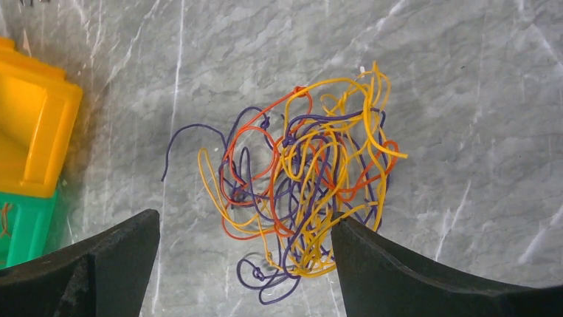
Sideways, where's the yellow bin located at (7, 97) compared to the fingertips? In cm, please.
29cm to the left.

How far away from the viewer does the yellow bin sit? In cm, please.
37cm.

